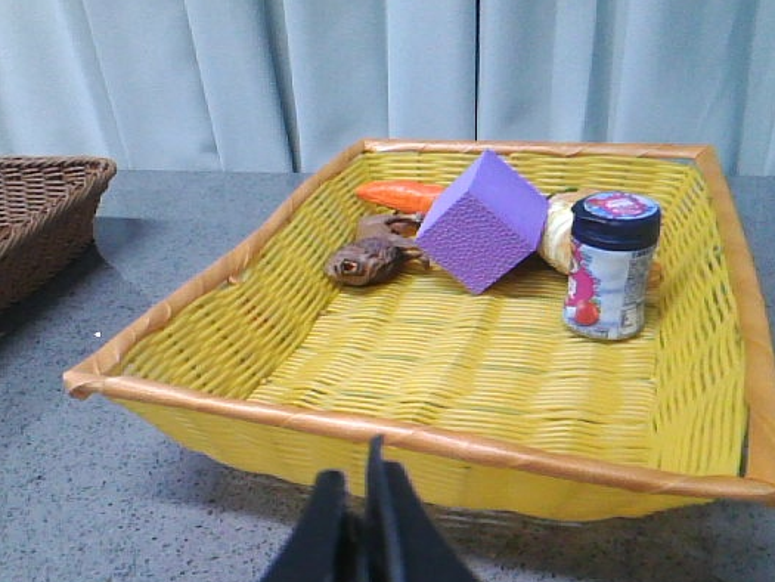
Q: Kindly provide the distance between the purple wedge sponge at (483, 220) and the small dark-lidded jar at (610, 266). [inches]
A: 3.4 in
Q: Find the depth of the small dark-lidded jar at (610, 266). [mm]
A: 415 mm
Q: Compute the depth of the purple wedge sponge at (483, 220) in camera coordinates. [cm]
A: 46.3 cm
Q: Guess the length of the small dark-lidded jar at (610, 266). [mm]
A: 88 mm
